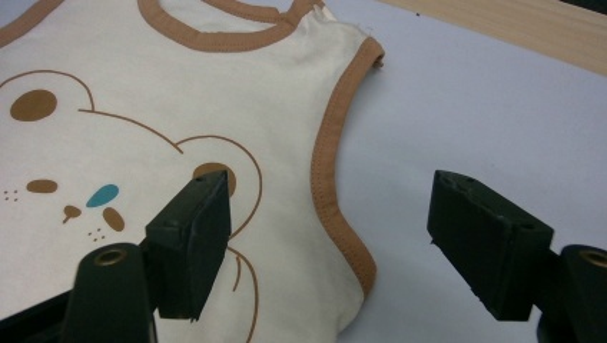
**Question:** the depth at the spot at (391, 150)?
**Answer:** about 6.6 inches

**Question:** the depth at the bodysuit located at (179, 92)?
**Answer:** about 7.0 inches

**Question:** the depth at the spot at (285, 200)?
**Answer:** about 6.1 inches

